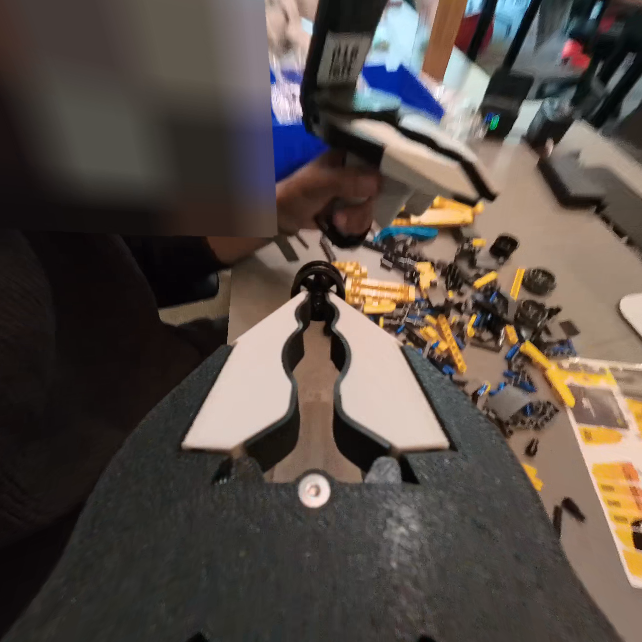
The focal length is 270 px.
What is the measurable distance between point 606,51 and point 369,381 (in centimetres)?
323.0

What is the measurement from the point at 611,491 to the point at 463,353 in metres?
0.16

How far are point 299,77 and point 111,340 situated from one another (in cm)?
52.1

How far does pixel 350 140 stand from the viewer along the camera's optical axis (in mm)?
181

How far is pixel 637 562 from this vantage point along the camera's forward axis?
0.21 metres

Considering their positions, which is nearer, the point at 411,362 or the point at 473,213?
the point at 411,362

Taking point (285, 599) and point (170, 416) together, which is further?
point (170, 416)

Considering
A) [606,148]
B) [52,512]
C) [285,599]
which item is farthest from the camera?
[606,148]

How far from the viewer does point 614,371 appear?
29.7 cm

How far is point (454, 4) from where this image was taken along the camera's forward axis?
0.56 meters

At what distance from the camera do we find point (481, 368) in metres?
0.30

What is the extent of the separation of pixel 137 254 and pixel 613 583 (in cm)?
56.1

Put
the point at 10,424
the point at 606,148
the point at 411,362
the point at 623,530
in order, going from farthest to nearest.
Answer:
the point at 606,148 > the point at 623,530 > the point at 10,424 > the point at 411,362

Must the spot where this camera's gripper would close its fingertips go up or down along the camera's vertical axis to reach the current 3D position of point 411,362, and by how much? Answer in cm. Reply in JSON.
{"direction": "down", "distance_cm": 2.8}

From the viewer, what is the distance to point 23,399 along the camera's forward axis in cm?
17.4

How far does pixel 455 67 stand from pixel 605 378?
1.06 meters

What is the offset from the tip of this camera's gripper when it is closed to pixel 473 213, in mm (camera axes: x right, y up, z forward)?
(231, 148, 255)

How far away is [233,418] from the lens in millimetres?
71

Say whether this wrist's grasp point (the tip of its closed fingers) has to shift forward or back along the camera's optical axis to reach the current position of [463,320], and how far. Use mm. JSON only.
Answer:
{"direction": "forward", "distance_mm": 169}

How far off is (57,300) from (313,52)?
0.27m

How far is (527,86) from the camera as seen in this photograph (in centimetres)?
51.4

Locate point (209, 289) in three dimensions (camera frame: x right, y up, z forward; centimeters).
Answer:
(-17.7, 5.1, 43.0)

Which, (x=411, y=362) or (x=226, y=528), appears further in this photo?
(x=411, y=362)

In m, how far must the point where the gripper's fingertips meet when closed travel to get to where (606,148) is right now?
0.78

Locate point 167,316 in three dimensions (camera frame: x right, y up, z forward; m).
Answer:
(-0.419, 0.011, 0.733)

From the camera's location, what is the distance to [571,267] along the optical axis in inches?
14.87

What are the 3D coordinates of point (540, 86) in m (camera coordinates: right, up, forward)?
(1.939, 2.072, 2.379)
